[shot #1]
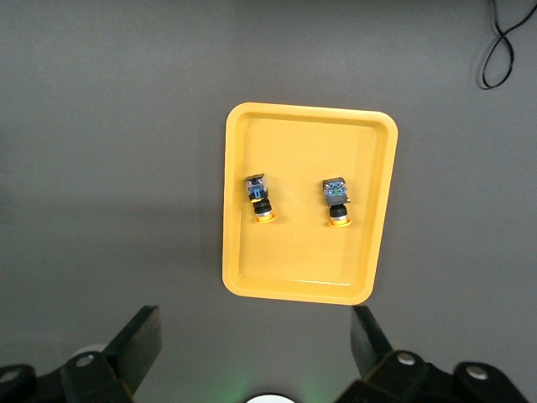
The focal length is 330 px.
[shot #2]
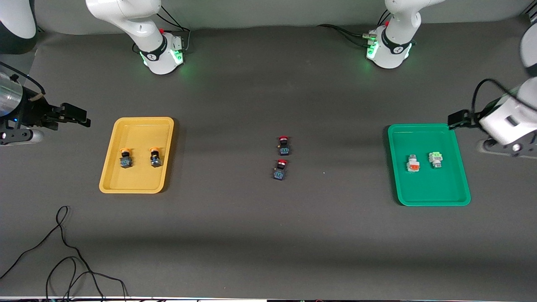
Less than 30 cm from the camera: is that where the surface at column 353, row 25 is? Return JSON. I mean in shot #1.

{"answer": false}

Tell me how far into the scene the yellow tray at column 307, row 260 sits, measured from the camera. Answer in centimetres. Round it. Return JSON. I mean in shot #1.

{"answer_cm": 58}

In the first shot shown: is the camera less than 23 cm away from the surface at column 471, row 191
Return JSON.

{"answer": false}

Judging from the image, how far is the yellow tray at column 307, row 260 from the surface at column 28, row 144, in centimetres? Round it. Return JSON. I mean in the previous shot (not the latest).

{"answer_cm": 53}

